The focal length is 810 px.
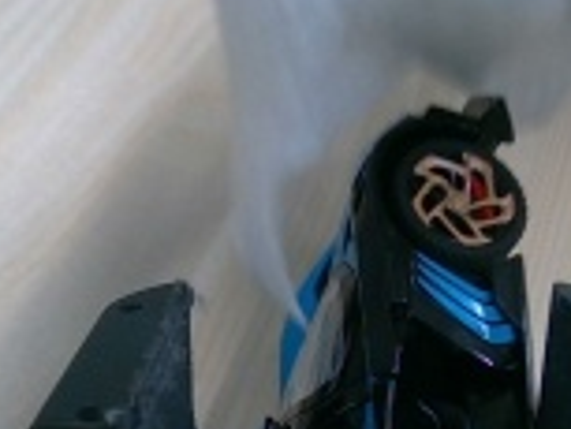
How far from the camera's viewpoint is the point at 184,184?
196mm

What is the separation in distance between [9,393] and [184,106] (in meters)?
0.084

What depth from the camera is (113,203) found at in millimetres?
190

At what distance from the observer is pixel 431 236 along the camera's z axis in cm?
9.2

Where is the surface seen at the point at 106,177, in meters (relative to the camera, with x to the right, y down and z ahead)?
(-0.042, -0.008, 0.193)

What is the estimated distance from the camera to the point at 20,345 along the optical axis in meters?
0.168

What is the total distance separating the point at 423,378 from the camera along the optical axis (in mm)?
83

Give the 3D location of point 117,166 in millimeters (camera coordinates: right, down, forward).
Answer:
(-40, -11, 196)

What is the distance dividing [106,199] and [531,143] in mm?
114

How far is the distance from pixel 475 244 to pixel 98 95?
0.136 metres

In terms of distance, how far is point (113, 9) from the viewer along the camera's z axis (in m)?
0.222

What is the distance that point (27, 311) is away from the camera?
6.77 inches

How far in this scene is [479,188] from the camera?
0.097m

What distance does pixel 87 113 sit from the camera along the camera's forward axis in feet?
0.663

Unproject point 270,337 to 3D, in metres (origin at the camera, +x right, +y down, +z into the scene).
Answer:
(-0.003, 0.027, 0.178)
